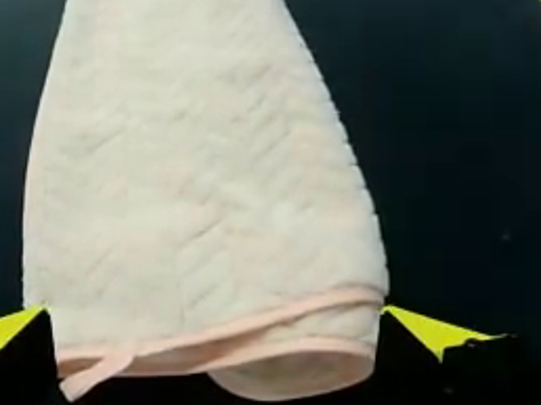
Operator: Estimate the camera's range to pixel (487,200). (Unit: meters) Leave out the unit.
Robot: 0.272
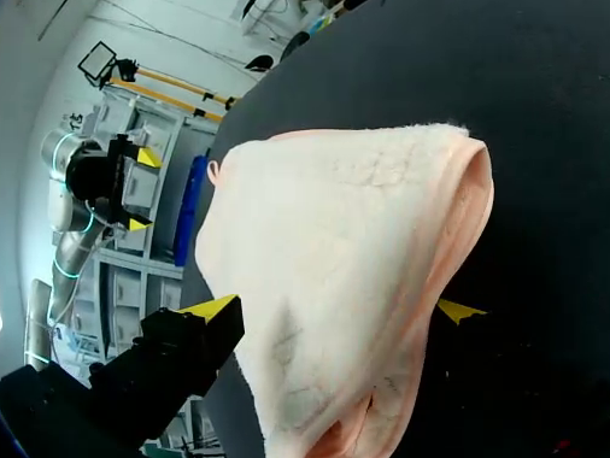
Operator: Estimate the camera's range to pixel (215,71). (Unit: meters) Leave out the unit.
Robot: 2.001
